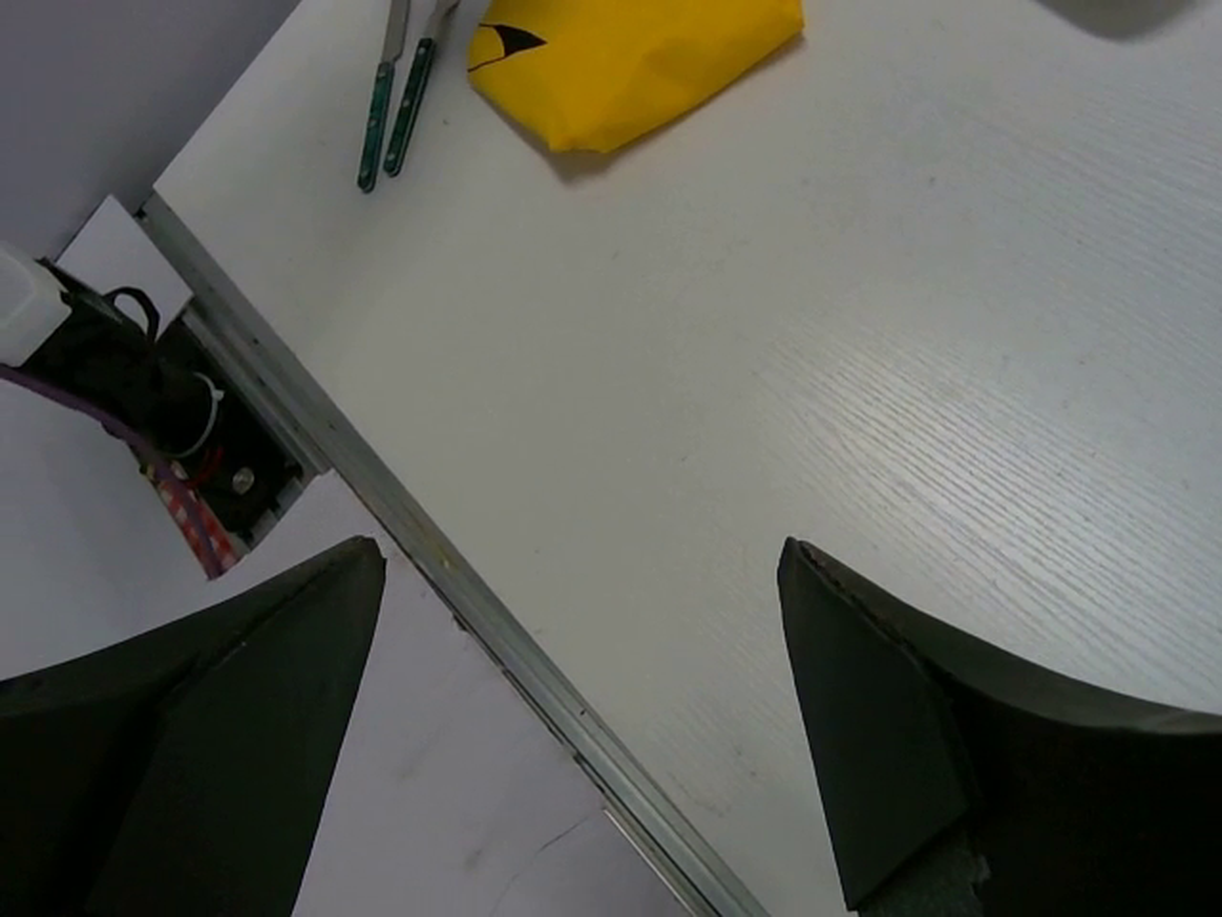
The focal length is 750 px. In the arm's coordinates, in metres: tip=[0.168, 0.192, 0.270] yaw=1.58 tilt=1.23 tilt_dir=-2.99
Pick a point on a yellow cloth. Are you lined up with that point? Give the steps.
Yellow cloth: pixel (592, 75)
Where the gripper would land, going straight down: (787, 648)
Offset right in the picture ≈ -0.089 m
Offset up in the picture ≈ 0.352 m
Picture right, in the arm's axes = (cos(yaw), sin(yaw)) = (cos(1.58), sin(1.58)) = (-0.009, 1.000)
Picture up, in the arm's axes = (-sin(yaw), cos(yaw)) = (-1.000, -0.009)
Move = offset right × picture right + offset up × picture up = -0.089 × (-0.009, 1.000) + 0.352 × (-1.000, -0.009) = (-0.351, -0.092) m
New position = tip + move = (0.168, 0.192) + (-0.351, -0.092) = (-0.183, 0.100) m
Length of the move = √((-0.351)² + (-0.092)²) = 0.363 m
Lined up (within 0.02 m)? 0.363 ≥ 0.02, so no
